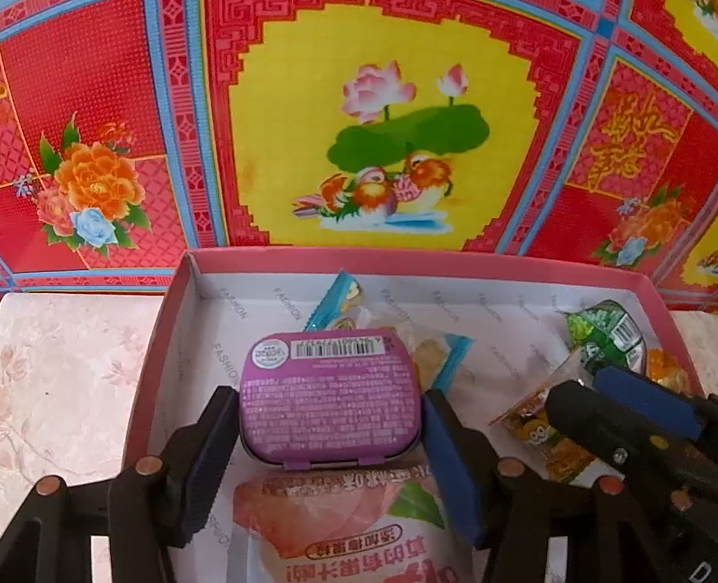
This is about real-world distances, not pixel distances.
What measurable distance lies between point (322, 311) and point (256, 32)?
0.352ft

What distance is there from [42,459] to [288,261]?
0.491 feet

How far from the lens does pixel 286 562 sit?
75 millimetres

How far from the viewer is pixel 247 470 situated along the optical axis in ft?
0.395

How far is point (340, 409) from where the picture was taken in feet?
0.348

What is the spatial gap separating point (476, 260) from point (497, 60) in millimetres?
97

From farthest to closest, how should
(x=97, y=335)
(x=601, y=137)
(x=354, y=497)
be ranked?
1. (x=97, y=335)
2. (x=601, y=137)
3. (x=354, y=497)

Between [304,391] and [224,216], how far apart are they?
81 millimetres

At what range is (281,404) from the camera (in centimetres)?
10.6

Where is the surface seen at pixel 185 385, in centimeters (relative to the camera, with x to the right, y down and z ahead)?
(-7.3, 4.0, 13.7)

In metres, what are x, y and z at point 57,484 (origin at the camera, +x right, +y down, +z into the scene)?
(-0.069, 0.045, 0.053)

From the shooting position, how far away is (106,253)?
0.481 ft

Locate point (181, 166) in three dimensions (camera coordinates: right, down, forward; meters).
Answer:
(-0.066, -0.048, 0.120)

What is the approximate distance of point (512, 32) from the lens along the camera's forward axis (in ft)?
0.299

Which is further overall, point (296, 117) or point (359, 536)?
point (296, 117)

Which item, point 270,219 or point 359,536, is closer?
point 359,536

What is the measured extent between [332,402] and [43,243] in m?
0.165

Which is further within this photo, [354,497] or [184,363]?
[184,363]

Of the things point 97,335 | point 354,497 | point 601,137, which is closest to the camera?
point 354,497

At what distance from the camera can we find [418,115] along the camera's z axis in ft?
0.383

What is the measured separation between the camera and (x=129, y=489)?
0.190 ft

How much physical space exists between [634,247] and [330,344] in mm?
194

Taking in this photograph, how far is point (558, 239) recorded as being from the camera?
170 millimetres
